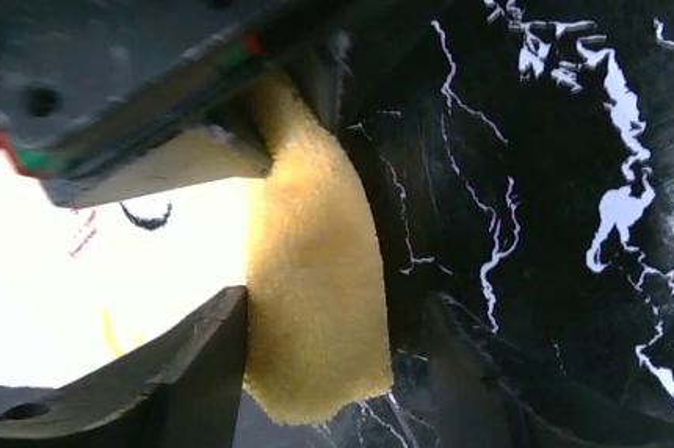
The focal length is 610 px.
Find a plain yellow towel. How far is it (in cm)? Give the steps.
Pixel: (318, 351)
Edges: (318, 122), (318, 422)
Apparent span = 422 − 122 = 300 px
Real span ≈ 6.8 cm
Distance = focal length × real span ÷ apparent span = 610 × 6.8 ÷ 300 = 13.8 cm
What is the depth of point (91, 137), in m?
0.064
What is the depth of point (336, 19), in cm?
7.1
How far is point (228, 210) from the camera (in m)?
0.172
